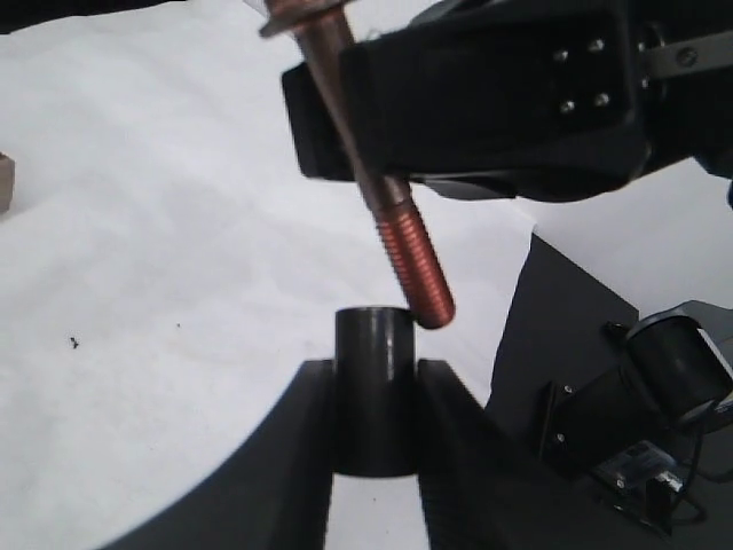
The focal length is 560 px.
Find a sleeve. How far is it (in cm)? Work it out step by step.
Position in the image: (376, 390)
Endpoints: (375, 307), (375, 477)
Span in the image = 477 − 307 = 170 px
Real span ≈ 3.1 cm
Depth = focal length × real span / span in the image = 560 × 3.1 / 170 = 10.2 cm
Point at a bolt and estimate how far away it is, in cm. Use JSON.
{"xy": [410, 260], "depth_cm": 11.5}
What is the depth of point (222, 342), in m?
0.442
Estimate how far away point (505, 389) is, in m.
0.560
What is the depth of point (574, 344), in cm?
66.8
